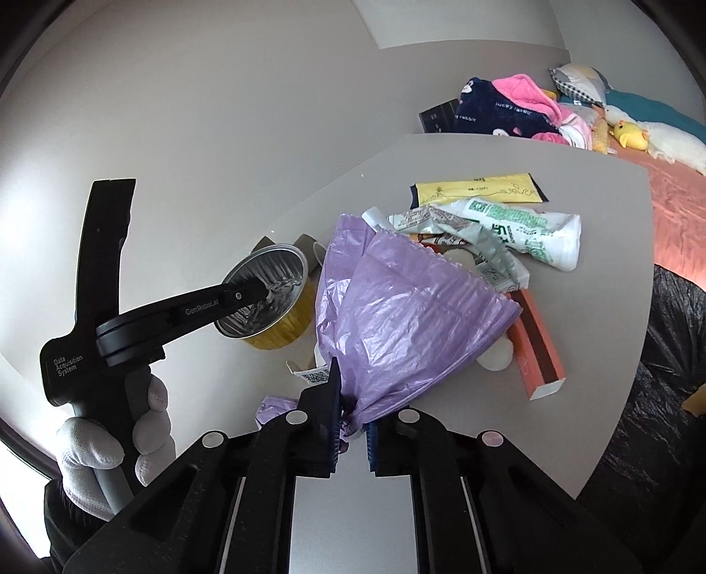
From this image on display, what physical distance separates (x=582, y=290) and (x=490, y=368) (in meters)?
0.095

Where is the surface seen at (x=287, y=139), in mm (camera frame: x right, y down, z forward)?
(-111, -265, 391)

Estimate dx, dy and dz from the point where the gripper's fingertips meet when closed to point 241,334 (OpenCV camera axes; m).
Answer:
(-0.079, -0.011, 0.047)

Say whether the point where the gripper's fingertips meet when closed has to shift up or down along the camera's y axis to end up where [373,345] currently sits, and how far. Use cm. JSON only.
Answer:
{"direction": "up", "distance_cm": 2.1}

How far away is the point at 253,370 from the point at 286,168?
13.43 inches

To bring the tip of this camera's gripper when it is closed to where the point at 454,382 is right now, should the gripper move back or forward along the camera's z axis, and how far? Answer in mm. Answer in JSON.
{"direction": "forward", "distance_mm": 21}

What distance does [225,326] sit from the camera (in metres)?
0.177

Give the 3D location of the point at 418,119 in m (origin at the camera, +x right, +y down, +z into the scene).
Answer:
(0.151, -0.411, 0.518)

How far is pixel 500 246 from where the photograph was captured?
13.4 cm

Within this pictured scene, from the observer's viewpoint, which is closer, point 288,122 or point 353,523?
point 353,523

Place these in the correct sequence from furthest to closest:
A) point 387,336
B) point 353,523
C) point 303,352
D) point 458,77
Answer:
point 458,77
point 303,352
point 353,523
point 387,336

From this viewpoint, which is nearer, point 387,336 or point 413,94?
point 387,336

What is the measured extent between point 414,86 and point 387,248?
61.3 cm

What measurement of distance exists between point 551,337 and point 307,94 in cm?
48.8

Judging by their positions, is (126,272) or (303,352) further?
(126,272)

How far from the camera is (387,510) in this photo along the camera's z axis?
0.112 m

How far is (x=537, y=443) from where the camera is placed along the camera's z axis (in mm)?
103

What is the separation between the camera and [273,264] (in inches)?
8.53

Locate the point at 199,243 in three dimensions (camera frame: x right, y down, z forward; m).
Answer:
(-0.246, -0.085, 0.378)

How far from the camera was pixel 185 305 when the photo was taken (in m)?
0.112

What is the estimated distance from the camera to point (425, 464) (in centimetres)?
5.7

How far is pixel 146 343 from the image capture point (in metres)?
0.093

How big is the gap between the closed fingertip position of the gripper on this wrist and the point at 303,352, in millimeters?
94

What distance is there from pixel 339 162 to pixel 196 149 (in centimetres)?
26.0

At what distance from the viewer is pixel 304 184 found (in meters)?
0.445

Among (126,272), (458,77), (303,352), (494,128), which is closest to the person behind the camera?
(303,352)

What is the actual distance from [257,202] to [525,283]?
40.3 centimetres
